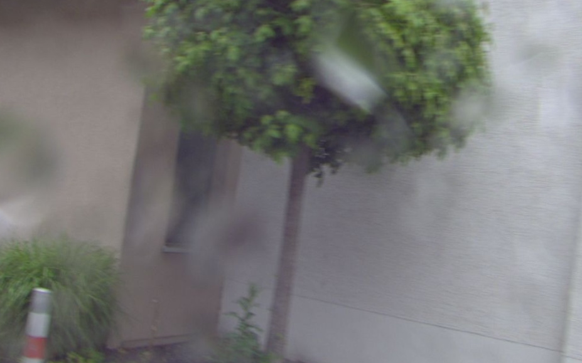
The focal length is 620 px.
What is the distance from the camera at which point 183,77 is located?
4.06 m

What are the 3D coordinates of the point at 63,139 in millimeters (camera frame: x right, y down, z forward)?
(-2295, -405, 6398)

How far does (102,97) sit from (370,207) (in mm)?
2804

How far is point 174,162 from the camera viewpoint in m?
6.14

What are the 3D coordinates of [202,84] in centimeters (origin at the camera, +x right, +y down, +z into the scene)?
(-56, -59, 399)

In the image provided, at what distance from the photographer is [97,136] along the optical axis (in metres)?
6.11

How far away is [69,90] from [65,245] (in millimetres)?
1714

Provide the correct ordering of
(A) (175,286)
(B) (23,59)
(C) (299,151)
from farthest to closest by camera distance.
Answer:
(B) (23,59)
(A) (175,286)
(C) (299,151)

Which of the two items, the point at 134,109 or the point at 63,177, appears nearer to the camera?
the point at 134,109

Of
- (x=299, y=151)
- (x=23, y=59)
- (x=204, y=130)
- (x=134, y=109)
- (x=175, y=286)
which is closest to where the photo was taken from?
(x=299, y=151)

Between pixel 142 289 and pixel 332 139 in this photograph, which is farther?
pixel 142 289

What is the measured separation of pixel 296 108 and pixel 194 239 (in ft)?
9.27

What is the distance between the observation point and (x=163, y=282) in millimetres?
6146

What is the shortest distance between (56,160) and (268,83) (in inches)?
134

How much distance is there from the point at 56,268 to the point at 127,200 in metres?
0.95

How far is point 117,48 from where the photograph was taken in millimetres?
6115

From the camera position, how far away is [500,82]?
5.51 m

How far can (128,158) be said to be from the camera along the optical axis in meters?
5.83

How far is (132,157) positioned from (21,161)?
5.58ft

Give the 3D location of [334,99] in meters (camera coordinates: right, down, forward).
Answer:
(0.30, -0.53, 4.23)

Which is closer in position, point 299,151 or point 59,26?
point 299,151

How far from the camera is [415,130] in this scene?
13.8 ft

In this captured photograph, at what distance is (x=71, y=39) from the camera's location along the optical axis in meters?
6.51
